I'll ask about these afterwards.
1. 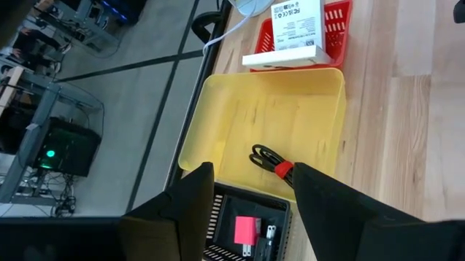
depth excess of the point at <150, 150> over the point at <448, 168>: 1.77 metres
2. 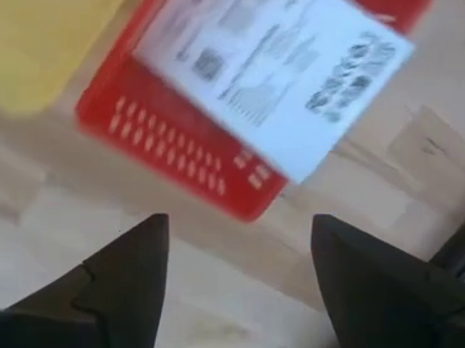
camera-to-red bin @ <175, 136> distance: 0.22 metres
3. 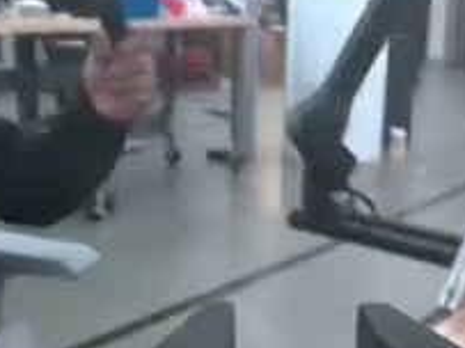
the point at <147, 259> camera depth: 3.03 metres
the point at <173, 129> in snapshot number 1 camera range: 1.94 metres
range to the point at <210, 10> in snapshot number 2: 0.21 metres
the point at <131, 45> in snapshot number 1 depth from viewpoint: 2.93 metres
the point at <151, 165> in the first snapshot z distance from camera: 1.96 metres
